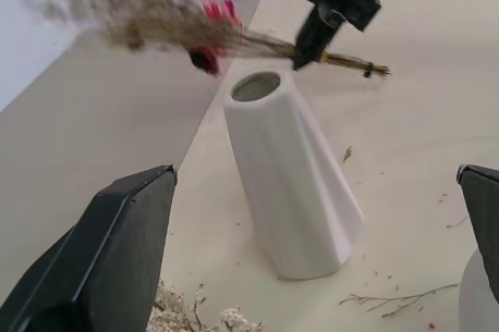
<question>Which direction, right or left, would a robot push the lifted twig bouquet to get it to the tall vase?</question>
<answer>right</answer>
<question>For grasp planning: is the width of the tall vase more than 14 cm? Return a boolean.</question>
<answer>false</answer>
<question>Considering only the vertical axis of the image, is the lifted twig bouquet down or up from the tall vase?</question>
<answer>up</answer>
